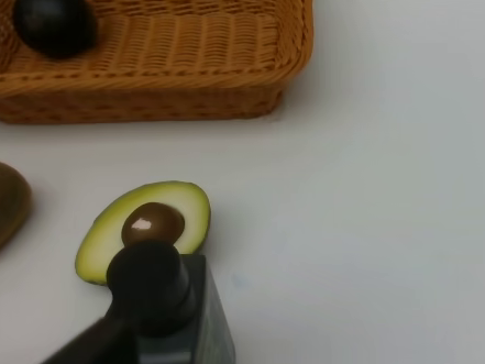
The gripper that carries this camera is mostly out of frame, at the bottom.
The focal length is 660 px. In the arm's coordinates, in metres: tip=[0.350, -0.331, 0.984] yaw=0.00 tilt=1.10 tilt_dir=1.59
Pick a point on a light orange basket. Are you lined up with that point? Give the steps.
Light orange basket: pixel (156, 99)
Where the gripper would land if lowered vertically: below the picture
Error right in the picture ≈ -0.152 m
Error up in the picture ≈ 0.328 m
Picture right, in the arm's axes = (cos(yaw), sin(yaw)) = (cos(0.00), sin(0.00)) = (1.000, 0.000)
Picture up, in the arm's axes = (-sin(yaw), cos(yaw)) = (0.000, 1.000)
Move = error right × picture right + error up × picture up = -0.152 × (1.000, 0.000) + 0.328 × (0.000, 1.000) = (-0.152, 0.328) m
Target = tip + move = (0.350, -0.331) + (-0.152, 0.328) = (0.198, -0.003) m
Length of the move = √((-0.152)² + 0.328²) = 0.362 m
Lined up (within 0.02 m)? 0.362 ≥ 0.02, so no
